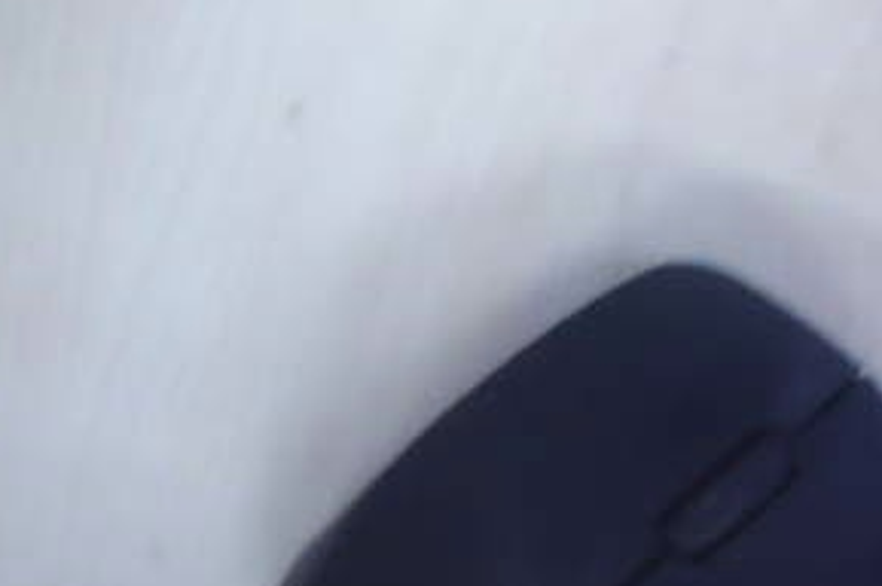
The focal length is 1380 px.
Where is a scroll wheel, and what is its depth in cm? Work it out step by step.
Pixel: (755, 477)
Opposite edges: (672, 547), (790, 446)
Apparent span = √((790 - 672)² + (547 - 446)²) = 155 px
True span ≈ 1.9 cm
Distance from the camera = focal length · true span / apparent span = 1380 · 1.9 / 155 = 16.9 cm
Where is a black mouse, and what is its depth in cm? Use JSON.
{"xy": [660, 553], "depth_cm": 16.9}
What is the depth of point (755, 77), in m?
0.201
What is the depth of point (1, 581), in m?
0.227
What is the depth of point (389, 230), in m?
0.213
